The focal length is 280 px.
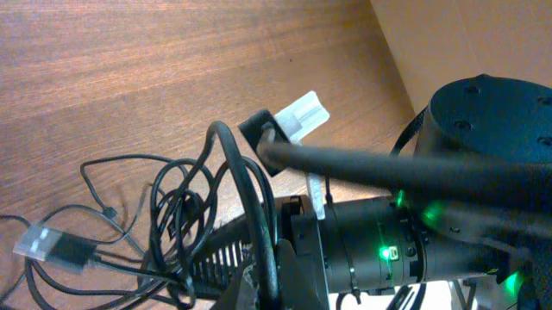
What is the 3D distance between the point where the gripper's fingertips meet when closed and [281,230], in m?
0.073

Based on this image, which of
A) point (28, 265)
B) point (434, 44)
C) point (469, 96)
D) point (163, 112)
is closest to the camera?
point (469, 96)

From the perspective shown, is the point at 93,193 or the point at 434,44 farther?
the point at 434,44

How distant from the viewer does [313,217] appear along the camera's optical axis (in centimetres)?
16.4

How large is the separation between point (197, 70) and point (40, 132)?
224mm

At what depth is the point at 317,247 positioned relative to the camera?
0.154m

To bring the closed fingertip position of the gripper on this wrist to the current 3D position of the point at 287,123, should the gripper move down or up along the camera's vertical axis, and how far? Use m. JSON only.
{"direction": "up", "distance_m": 0.053}

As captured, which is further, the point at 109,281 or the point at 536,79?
the point at 536,79

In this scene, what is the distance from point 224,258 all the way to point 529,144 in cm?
15.8

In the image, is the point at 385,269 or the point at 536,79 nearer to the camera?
the point at 385,269

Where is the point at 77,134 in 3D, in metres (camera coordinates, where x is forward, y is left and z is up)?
(0.336, 0.242, 0.025)

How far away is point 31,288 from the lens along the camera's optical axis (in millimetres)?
288

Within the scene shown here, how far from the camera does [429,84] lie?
2.569 feet

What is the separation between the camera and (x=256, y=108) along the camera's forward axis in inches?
19.73

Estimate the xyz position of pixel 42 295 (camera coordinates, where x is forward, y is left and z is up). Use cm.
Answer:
(29.2, 24.6, -14.8)

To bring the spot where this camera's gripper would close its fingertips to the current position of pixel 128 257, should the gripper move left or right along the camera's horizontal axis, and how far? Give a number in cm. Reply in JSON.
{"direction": "left", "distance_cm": 18.3}

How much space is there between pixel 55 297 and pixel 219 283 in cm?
25.0

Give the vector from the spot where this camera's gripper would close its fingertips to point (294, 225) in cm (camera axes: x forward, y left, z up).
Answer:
(6.8, -1.1, -0.7)

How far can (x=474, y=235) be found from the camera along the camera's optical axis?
13.7 cm

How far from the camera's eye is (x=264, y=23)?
0.552 metres

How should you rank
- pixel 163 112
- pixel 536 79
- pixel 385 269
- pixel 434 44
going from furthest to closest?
1. pixel 434 44
2. pixel 536 79
3. pixel 163 112
4. pixel 385 269

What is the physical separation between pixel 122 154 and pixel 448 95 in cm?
36.5

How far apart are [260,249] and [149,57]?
414 mm

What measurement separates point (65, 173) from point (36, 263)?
0.321 ft

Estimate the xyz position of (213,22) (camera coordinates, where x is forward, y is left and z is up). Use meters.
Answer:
(0.483, 0.110, 0.230)

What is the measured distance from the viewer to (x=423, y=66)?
0.780 meters

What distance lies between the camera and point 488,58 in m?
0.669
